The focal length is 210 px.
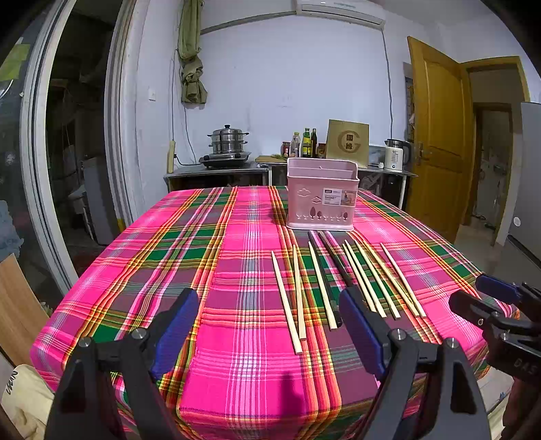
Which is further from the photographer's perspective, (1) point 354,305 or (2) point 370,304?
(2) point 370,304

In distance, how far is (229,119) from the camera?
5.361ft

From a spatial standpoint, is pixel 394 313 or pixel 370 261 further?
pixel 370 261

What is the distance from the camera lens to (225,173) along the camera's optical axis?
1320mm

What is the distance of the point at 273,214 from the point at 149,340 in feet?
1.507

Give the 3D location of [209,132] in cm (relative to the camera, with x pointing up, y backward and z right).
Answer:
(76.4, -167.3, -52.8)

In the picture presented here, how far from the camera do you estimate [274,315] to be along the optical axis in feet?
0.716

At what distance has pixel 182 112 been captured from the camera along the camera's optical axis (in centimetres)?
143.8

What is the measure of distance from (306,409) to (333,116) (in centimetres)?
187.0

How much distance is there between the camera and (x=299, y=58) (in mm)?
1409

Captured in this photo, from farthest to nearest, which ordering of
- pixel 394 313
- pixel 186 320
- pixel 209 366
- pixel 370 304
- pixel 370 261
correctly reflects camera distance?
pixel 370 261
pixel 370 304
pixel 394 313
pixel 209 366
pixel 186 320

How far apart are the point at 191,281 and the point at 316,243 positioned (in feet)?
0.738

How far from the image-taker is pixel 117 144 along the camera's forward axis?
3.107ft

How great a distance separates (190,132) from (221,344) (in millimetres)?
1863

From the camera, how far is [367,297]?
235mm

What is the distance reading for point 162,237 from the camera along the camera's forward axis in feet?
1.306

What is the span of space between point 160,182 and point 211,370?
54.57 inches

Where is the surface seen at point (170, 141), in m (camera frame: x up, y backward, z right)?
(0.577, -1.324, -0.717)

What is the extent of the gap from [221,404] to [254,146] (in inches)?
69.92

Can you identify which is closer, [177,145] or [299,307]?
[299,307]

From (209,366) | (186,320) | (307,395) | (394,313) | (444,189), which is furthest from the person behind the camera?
(444,189)

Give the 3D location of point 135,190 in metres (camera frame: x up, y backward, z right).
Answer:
(0.191, -1.076, -0.808)

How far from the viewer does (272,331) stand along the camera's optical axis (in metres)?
0.196
